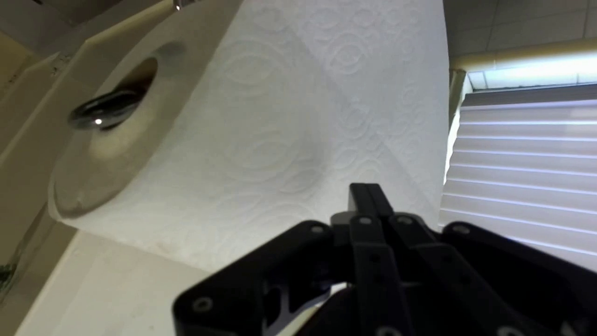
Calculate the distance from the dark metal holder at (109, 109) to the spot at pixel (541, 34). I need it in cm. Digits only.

52.7

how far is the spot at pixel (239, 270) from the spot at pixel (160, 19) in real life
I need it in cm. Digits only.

39.0

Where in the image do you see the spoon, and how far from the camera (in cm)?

Not in this picture.

